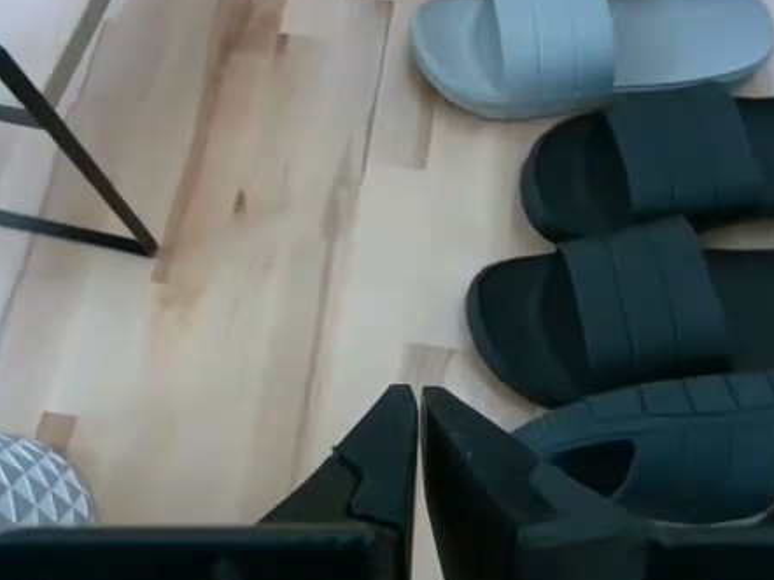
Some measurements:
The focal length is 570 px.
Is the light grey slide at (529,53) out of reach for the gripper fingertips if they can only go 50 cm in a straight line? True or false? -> false
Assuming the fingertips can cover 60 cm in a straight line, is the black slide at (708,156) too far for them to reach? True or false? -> false
